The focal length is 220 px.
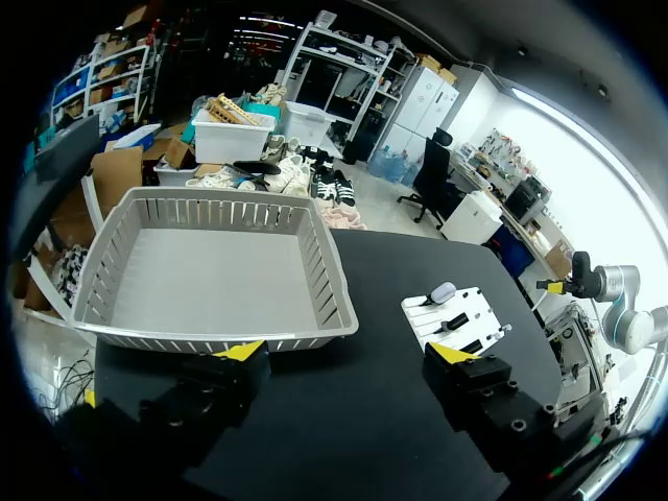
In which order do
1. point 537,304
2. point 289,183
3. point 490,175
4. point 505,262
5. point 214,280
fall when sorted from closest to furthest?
1. point 214,280
2. point 289,183
3. point 537,304
4. point 505,262
5. point 490,175

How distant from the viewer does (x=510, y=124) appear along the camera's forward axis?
7.702 ft

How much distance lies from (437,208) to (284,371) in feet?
9.101

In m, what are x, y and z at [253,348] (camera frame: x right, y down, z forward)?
(-0.048, 0.042, 0.096)

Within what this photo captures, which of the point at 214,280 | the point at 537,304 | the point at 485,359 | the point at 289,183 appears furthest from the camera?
the point at 537,304

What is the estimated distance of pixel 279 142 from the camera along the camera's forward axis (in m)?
1.005

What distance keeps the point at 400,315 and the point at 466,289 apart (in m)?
0.248

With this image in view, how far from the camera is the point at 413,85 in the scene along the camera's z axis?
2.295 m

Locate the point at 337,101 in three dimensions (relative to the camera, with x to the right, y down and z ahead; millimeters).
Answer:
(-163, -2243, 2469)

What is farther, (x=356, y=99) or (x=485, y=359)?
(x=356, y=99)

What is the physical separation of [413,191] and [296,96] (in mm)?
2219

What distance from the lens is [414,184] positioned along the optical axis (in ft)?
8.218

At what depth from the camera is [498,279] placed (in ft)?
2.175

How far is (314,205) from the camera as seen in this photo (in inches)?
13.90

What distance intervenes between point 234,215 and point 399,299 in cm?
32.8

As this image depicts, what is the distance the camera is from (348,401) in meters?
0.238

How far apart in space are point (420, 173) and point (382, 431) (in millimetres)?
2652

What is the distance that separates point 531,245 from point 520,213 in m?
0.481

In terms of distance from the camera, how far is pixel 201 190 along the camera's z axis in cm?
27.4

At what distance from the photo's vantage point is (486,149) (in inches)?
112.26

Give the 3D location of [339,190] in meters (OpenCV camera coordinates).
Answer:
(-0.043, -0.327, 0.958)

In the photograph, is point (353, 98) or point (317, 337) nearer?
point (317, 337)
